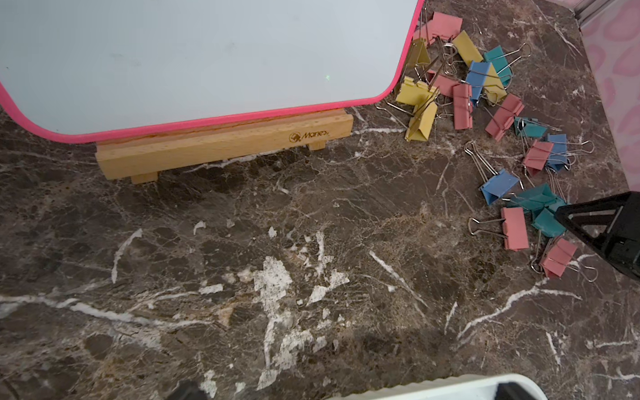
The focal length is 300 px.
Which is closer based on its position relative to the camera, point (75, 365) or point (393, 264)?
point (75, 365)

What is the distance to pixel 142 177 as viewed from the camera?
0.262 m

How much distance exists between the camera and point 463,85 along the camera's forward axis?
1.251 ft

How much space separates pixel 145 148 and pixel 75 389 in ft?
0.531

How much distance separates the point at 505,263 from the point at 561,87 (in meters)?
0.350

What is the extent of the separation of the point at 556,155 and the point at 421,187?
0.834 feet

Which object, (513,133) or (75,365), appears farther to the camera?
(513,133)

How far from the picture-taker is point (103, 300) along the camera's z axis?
0.237 meters

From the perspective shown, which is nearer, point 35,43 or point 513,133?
point 35,43

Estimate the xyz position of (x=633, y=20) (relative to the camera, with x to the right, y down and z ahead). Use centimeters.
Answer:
(60.8, -32.4, 55.2)

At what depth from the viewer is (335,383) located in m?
0.260

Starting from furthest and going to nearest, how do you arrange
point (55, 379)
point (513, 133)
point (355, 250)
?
point (513, 133)
point (355, 250)
point (55, 379)

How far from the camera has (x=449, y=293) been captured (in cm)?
32.0

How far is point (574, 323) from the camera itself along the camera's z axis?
1.183ft

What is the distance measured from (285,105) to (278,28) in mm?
55

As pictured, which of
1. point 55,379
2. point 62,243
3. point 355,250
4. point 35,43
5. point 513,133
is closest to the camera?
point 35,43

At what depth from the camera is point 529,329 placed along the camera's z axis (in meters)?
0.337

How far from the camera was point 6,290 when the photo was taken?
0.224m

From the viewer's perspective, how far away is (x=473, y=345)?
12.13 inches

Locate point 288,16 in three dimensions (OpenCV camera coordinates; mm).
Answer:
(-19, -114, 215)

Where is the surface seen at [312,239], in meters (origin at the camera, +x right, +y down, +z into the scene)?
(-0.006, 0.037, 0.294)

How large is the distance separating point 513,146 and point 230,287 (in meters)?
0.418

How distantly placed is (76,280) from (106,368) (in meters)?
0.063
